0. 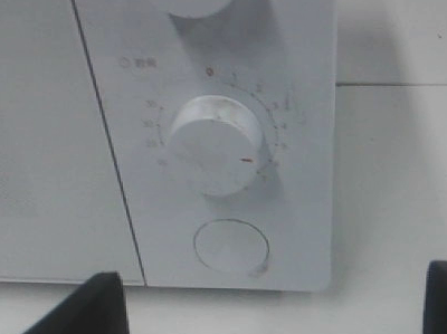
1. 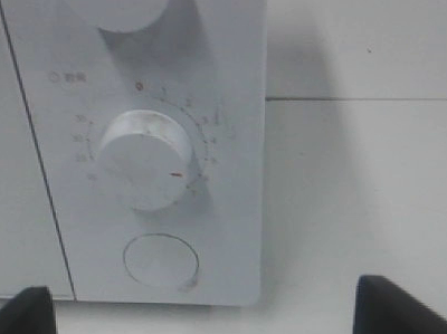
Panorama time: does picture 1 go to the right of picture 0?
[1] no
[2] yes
2
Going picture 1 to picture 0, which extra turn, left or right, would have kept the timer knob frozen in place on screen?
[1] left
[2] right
2
